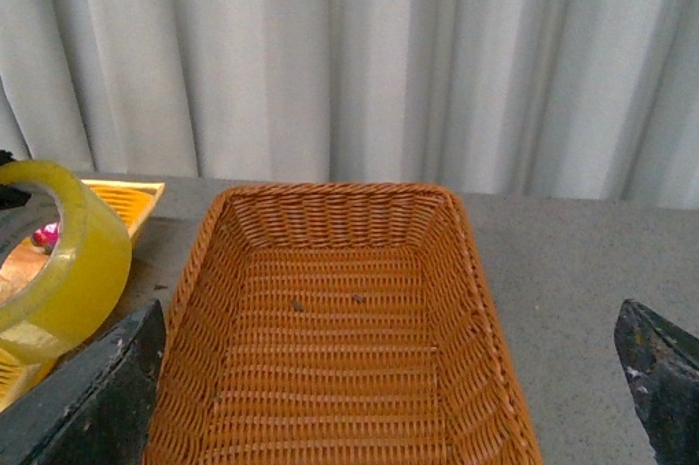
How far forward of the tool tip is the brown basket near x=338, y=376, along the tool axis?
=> 21.4 cm
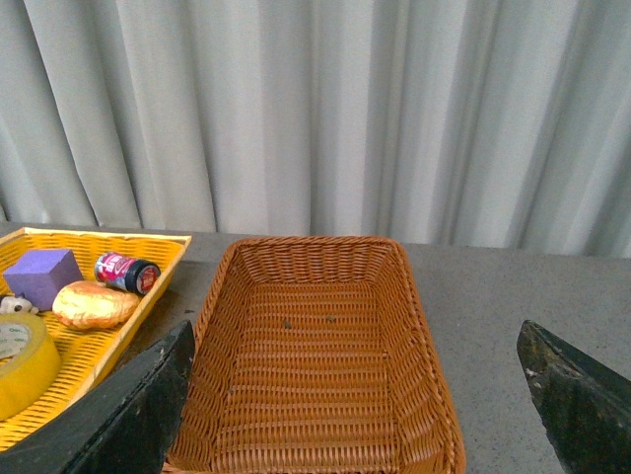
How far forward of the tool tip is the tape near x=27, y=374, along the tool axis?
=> 19.1 cm
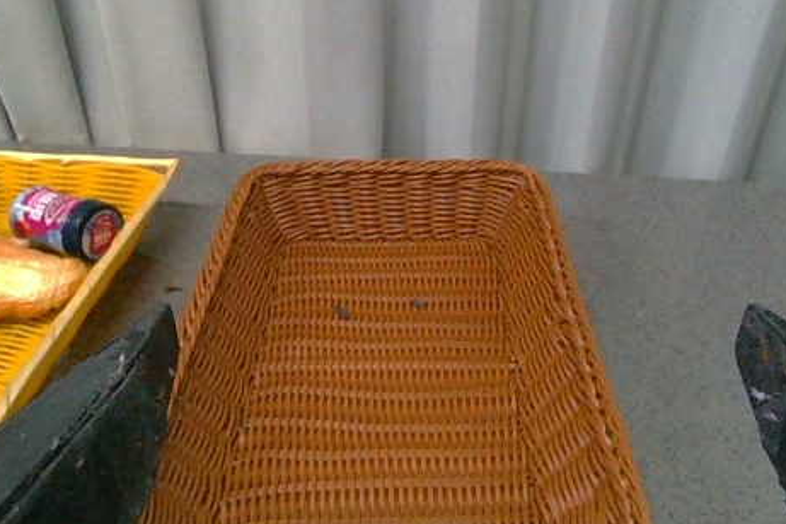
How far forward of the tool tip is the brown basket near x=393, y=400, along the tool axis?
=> 21.3 cm
